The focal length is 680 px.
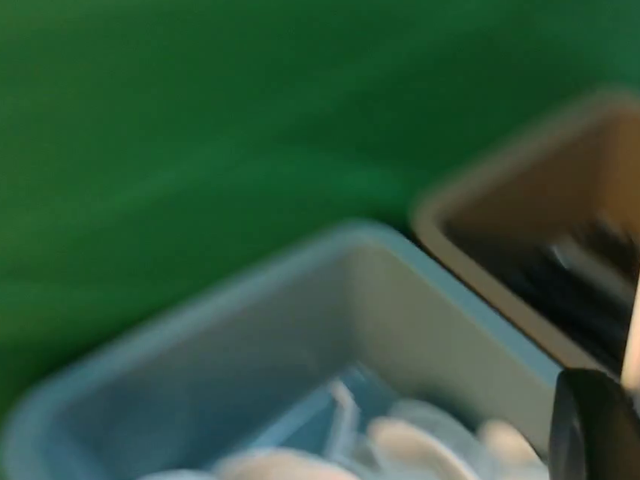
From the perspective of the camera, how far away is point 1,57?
24.7 cm

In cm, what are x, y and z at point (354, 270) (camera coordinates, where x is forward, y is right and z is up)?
(38.4, 2.0, -1.7)

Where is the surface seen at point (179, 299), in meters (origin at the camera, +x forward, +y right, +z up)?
(0.360, -0.072, -0.031)

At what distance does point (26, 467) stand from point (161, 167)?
136mm

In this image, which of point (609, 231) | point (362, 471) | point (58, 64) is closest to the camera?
point (58, 64)

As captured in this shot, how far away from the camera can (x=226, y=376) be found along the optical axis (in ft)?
1.191

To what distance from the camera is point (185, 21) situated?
28.2cm

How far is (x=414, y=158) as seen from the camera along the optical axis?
41.8cm

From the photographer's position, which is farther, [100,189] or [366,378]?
[366,378]

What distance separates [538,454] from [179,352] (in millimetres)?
178

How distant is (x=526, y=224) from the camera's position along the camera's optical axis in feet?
1.506

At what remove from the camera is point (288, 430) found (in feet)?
1.287

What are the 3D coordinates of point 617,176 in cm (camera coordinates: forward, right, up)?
(49.2, 22.2, 4.7)

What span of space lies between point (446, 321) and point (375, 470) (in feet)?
0.263

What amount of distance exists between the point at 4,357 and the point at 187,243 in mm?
94

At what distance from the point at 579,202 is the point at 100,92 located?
1.147 feet

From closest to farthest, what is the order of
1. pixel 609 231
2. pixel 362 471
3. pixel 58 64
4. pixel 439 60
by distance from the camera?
1. pixel 58 64
2. pixel 362 471
3. pixel 439 60
4. pixel 609 231

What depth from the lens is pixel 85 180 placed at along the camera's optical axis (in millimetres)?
295

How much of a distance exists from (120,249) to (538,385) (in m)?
0.204

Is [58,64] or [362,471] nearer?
[58,64]

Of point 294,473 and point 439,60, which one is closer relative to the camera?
point 294,473

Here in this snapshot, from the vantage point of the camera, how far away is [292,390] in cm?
39.8

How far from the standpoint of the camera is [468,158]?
448mm
